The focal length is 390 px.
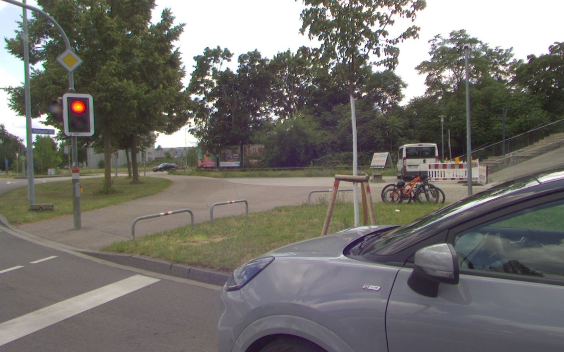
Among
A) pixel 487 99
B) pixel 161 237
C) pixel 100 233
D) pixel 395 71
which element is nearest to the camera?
pixel 395 71

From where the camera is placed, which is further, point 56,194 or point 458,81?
point 458,81

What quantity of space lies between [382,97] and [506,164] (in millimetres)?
30029

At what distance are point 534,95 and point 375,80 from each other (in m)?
39.7

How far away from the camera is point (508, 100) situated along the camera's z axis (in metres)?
39.7

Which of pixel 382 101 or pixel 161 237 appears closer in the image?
pixel 161 237

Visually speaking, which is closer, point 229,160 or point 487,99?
point 487,99

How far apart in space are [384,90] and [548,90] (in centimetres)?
1837

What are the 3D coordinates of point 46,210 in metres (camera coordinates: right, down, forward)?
(-7.42, 1.04, 12.63)

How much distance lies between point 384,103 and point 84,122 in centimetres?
4241

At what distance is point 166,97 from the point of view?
1835 cm

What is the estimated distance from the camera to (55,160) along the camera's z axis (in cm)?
6562

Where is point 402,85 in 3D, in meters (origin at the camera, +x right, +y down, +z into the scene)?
(14.25, -10.35, 45.36)

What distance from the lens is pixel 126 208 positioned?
13475 millimetres

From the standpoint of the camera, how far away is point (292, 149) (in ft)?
147

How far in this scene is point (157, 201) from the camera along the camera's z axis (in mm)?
15356

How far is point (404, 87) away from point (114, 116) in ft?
116

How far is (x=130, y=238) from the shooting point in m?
8.26

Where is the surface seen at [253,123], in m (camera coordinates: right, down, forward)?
(-3.70, -6.74, 52.02)

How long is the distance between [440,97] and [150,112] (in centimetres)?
4292

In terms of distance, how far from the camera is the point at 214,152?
53651 millimetres

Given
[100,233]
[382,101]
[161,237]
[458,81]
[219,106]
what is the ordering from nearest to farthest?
[161,237], [100,233], [458,81], [382,101], [219,106]

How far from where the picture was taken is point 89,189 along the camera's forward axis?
2298 centimetres
